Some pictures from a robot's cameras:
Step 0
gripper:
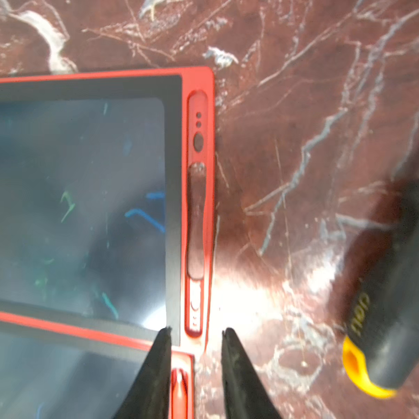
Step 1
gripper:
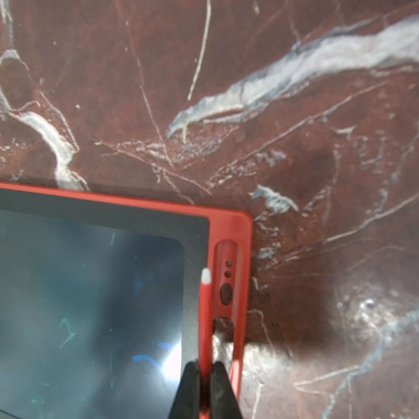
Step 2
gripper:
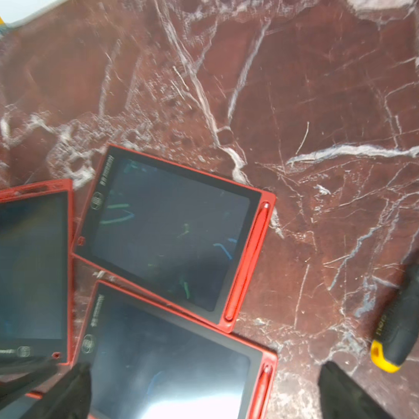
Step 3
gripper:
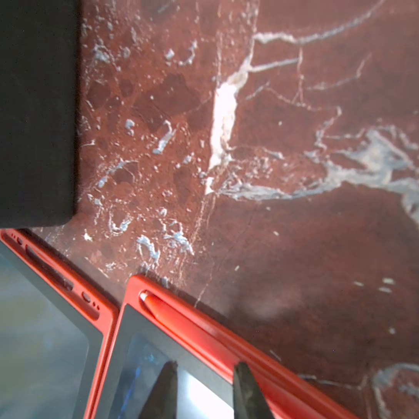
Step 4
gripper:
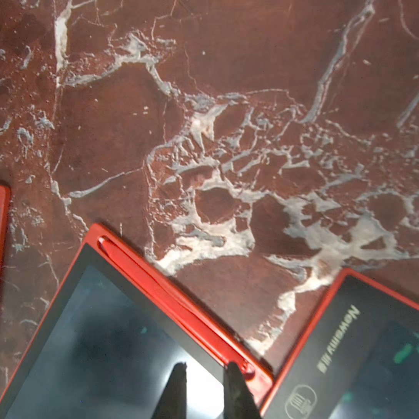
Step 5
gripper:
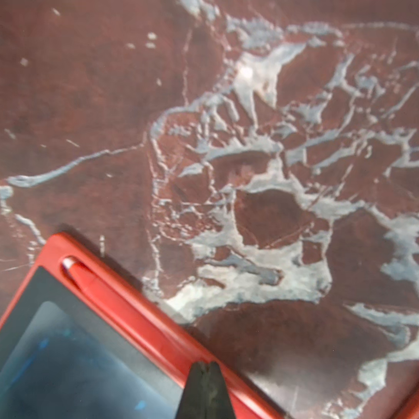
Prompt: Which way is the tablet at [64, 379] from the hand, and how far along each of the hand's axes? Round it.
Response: 0.06m to the left / 0.02m down / 0.01m forward

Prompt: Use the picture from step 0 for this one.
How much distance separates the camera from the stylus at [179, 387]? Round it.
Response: Roughly 0.15m

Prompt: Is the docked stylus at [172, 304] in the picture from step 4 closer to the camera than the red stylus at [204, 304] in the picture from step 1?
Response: Nope

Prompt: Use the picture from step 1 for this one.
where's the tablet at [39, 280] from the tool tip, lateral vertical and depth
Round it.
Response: 0.08m to the left / 0.01m up / 0.04m forward

